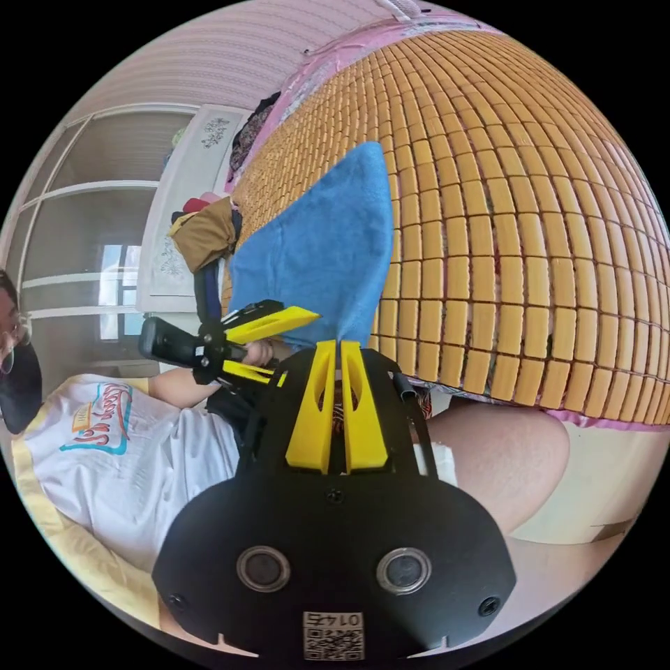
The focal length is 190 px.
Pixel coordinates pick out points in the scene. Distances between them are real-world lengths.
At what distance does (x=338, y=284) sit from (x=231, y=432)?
1.244 feet

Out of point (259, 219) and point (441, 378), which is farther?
point (259, 219)

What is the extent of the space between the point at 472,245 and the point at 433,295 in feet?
0.223

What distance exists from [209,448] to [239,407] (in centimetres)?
16.3

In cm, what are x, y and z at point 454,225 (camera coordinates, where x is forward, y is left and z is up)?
(16.2, -12.3, 12.2)

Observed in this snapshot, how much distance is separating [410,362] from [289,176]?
22.20 inches

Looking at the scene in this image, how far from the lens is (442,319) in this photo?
188 millimetres

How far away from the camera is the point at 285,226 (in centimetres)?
37.3

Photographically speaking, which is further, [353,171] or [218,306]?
[218,306]

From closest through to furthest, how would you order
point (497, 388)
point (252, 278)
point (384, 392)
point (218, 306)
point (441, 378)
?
point (384, 392), point (497, 388), point (441, 378), point (252, 278), point (218, 306)

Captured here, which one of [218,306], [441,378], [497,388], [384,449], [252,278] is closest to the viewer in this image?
[384,449]

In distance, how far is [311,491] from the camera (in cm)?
4.5

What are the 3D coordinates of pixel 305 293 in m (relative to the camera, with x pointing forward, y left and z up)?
(0.325, 0.055, 0.083)

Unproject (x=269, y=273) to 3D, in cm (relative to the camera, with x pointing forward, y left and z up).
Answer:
(43.3, 16.3, 16.3)

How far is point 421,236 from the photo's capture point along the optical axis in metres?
0.192

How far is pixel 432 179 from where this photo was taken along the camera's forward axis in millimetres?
166

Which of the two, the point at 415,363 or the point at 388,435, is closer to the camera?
the point at 388,435

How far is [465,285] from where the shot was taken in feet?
0.542

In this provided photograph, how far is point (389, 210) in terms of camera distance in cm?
20.1

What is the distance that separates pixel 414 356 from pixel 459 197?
187 millimetres

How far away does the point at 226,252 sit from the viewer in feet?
2.579

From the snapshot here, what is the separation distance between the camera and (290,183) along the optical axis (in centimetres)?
41.1

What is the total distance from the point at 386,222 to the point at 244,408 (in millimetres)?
502
